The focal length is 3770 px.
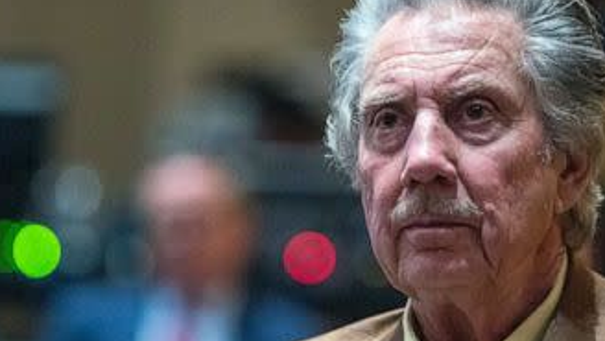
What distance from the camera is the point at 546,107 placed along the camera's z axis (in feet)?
14.0

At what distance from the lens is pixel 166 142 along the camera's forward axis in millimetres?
16130

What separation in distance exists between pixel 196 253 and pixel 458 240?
6.45 metres

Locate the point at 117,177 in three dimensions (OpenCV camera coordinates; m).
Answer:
(-0.86, 0.03, 17.44)

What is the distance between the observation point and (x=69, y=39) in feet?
57.3

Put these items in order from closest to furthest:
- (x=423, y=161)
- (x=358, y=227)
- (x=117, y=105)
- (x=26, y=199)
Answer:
(x=423, y=161)
(x=358, y=227)
(x=26, y=199)
(x=117, y=105)

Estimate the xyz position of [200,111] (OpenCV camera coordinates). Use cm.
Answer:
(-43, -25, 1601)

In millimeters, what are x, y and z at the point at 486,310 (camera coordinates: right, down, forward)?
(207, 158, 4253)

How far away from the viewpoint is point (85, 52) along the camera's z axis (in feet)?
57.4

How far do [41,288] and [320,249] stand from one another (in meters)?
1.94

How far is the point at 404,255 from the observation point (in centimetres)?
421

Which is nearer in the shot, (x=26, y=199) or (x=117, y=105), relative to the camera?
(x=26, y=199)

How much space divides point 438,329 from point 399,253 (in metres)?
0.14

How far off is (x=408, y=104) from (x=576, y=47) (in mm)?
202

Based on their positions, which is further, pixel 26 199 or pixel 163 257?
pixel 26 199

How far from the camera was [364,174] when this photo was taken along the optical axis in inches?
171

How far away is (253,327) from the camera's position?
10.3m

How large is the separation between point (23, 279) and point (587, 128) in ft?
33.5

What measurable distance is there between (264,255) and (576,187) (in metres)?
8.47

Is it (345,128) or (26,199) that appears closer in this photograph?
(345,128)

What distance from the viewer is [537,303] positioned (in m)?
4.34

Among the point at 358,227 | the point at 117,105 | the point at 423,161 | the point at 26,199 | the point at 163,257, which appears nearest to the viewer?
the point at 423,161

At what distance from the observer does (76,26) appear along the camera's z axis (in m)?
17.5
